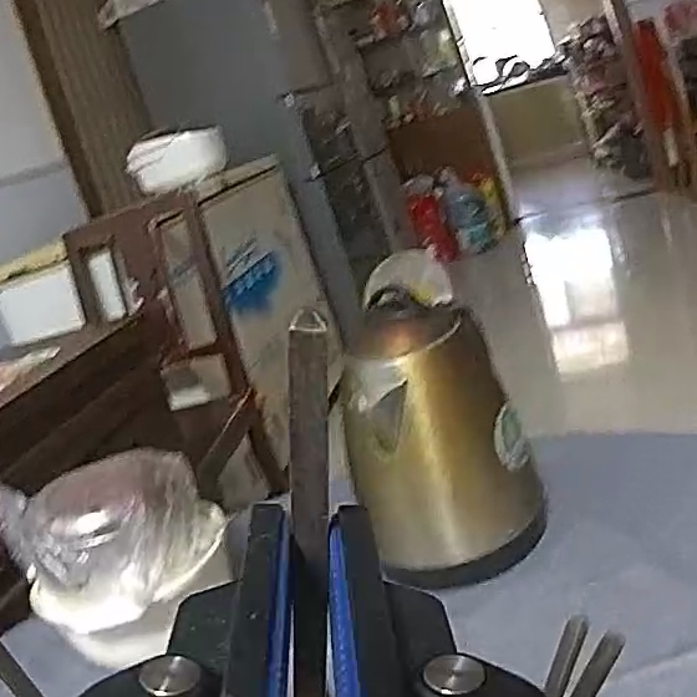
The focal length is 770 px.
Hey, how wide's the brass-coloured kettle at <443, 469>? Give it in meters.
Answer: The brass-coloured kettle at <443, 469>: about 0.137 meters.
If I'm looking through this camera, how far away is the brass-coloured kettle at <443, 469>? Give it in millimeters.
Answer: Somewhere near 561 millimeters.
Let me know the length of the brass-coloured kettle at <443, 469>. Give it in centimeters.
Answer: Looks like 22.7 centimeters.
